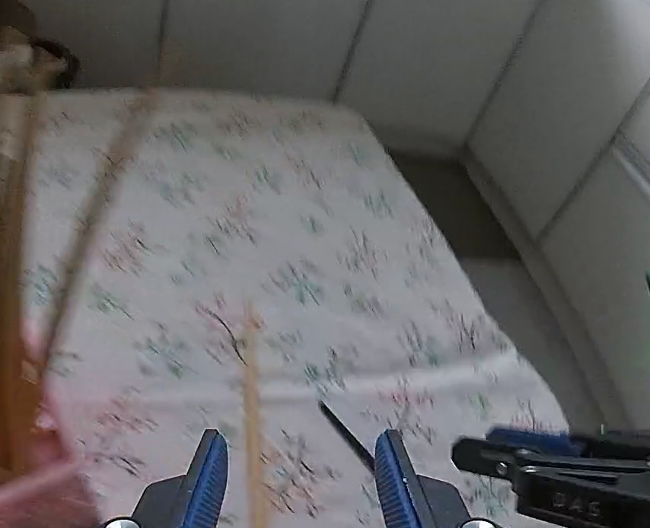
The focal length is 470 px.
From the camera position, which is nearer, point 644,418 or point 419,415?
point 419,415

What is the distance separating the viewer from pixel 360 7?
2.870 ft

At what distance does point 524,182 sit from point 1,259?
1.07m

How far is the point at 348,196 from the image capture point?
0.48 m

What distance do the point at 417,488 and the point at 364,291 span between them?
305mm

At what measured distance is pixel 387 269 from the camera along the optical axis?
1.383 feet

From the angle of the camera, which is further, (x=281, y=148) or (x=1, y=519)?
(x=281, y=148)

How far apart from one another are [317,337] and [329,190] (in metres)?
0.18

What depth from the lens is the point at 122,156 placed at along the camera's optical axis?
1.377 ft

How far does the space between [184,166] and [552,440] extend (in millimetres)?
384

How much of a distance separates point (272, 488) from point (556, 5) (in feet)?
3.68

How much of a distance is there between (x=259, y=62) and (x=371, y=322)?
2.433 ft

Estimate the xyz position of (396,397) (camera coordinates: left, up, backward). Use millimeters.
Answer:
(-53, -96, -330)

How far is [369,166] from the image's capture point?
1.729 ft

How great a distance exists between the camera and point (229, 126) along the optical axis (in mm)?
495

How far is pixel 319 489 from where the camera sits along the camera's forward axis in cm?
26.4

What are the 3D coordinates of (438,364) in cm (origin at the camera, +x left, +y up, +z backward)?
(-9.2, -7.8, -36.5)

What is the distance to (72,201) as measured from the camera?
36.4cm

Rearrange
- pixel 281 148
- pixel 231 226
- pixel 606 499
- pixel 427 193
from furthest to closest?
pixel 427 193
pixel 281 148
pixel 231 226
pixel 606 499

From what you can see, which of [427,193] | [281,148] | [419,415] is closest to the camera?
[419,415]

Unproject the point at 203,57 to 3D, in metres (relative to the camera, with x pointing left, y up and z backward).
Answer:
(0.239, 0.428, -0.874)

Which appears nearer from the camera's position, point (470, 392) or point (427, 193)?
point (470, 392)

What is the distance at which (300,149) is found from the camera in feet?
1.67
